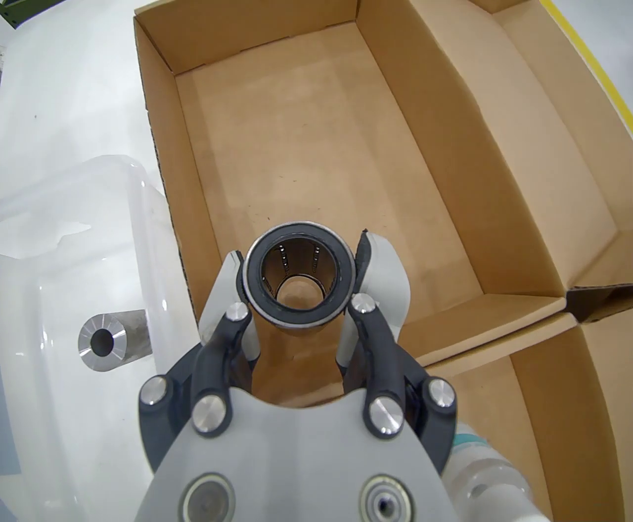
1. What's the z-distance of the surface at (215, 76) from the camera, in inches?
approx. 9.2 inches
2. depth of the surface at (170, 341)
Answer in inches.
approx. 4.1 inches
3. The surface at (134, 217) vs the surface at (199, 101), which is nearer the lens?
the surface at (134, 217)
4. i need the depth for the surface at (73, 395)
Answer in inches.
approx. 7.6 inches
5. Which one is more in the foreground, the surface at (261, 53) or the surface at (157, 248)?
the surface at (157, 248)
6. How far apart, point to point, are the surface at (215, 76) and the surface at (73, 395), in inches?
approx. 12.9 inches
